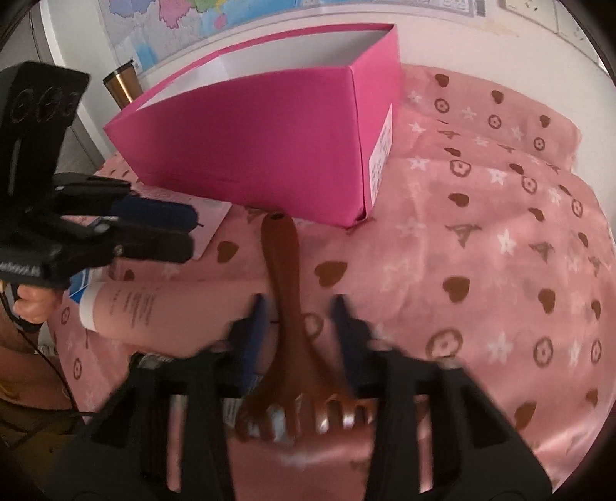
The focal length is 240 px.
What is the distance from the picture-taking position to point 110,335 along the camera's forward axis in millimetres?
118

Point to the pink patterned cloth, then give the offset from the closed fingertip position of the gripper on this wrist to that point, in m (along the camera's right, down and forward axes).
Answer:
(481, 247), offset (0.119, -0.033, -0.007)

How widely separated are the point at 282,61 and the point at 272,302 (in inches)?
13.29

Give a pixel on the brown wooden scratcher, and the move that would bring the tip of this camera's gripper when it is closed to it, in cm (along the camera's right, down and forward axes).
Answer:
(287, 285), offset (-0.7, -1.3, 0.0)

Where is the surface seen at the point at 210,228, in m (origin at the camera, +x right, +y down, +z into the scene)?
(-0.069, -0.011, 0.174)

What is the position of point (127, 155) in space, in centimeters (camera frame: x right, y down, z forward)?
(-20.2, -10.2, 21.1)

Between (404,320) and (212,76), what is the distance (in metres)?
0.42

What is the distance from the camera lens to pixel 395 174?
6.91 inches

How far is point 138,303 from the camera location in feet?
0.40

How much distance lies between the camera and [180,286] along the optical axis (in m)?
0.13

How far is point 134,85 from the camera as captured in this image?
1.158ft

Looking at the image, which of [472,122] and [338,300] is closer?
[338,300]

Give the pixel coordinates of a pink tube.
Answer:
[166, 308]

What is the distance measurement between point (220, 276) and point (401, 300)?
0.12 metres

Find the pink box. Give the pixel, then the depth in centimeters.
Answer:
(250,154), 13.4 centimeters

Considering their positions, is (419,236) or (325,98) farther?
(419,236)

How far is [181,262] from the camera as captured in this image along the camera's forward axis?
11.1cm

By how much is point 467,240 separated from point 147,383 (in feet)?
0.59

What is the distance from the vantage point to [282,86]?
87 mm

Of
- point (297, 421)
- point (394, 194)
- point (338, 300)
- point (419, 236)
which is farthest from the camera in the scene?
point (394, 194)

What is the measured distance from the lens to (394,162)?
185 mm
